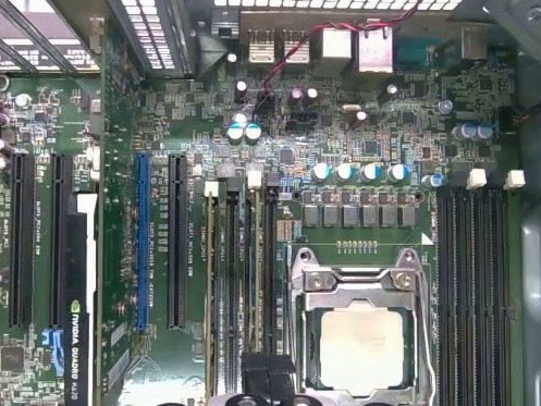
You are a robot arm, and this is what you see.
Depth to the graphics card seen at (78, 309), please.
Answer:
15.3 cm
Length of the straight line joining the processor socket seen at (360, 343) and the graphics card seen at (78, 309)?
Answer:
14.1 cm
Which of pixel (447, 10) and pixel (528, 291) is at the greater distance from the camera?
Answer:
pixel (528, 291)
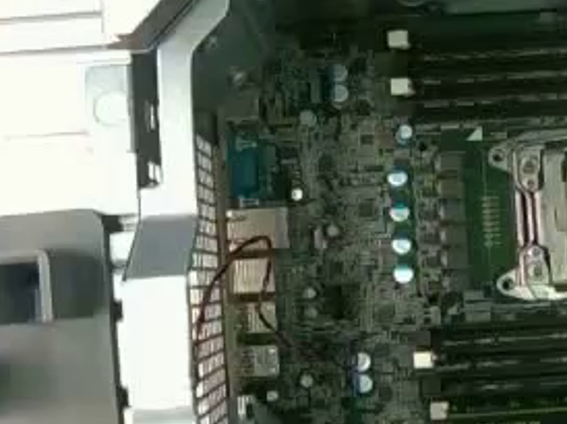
Depth to pixel (110, 398), please.
Answer:
37.8 cm
Length of the straight line joining pixel (77, 243) and pixel (176, 251)?
Answer:
18.1 cm
Which of pixel (141, 232) and pixel (301, 300) is at the greater distance from the camera?
Answer:
pixel (301, 300)
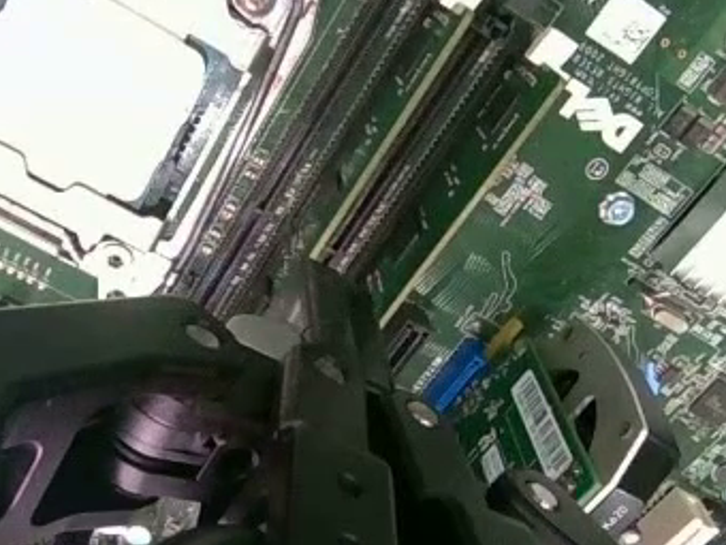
Depth to the processor socket seen at (88, 75), please.
Answer:
18.1 cm
Length of the straight line joining pixel (141, 219) and the processor socket seen at (88, 75)?
Answer:
3.4 cm
Which of pixel (677, 516) and pixel (141, 219) is at the greater distance from the camera?
Answer:
pixel (677, 516)
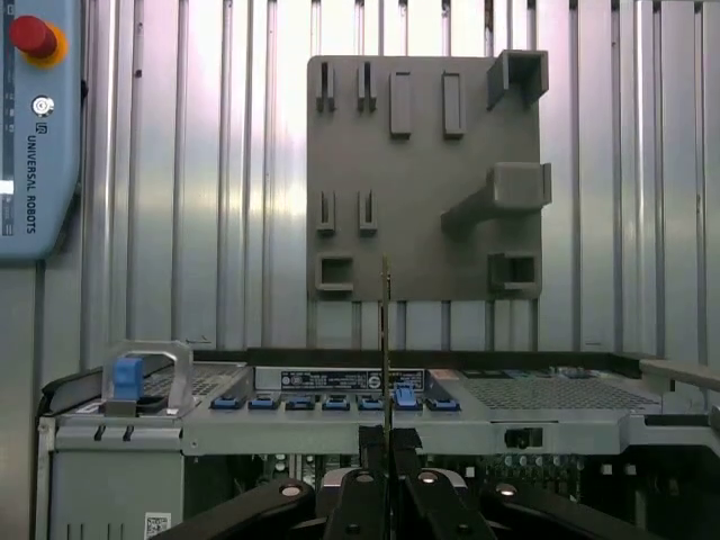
Depth to the red button seen at (34, 41), please.
Answer:
34.0 cm
Length of the straight line joining pixel (113, 209) and the red button seen at (34, 41)?
Answer:
13.7 cm
